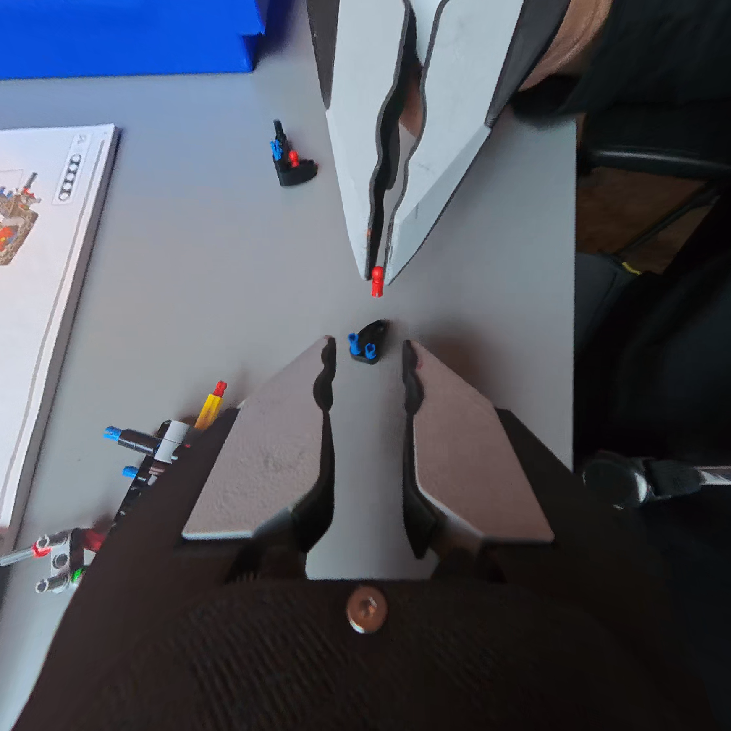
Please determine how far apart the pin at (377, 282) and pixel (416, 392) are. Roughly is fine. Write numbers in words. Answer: Sixty-three millimetres
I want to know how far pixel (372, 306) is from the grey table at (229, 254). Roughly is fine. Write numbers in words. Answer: Ninety-four millimetres
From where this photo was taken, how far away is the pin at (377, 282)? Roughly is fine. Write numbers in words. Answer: One hundred forty-seven millimetres
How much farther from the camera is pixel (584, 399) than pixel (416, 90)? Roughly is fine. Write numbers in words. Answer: Fifty-two millimetres
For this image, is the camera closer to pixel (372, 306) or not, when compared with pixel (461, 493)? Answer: Nope
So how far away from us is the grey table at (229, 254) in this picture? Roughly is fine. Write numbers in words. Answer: Two hundred ten millimetres
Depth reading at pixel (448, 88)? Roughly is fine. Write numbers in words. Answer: One hundred eighteen millimetres
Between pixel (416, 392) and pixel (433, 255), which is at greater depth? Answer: Pixel (433, 255)
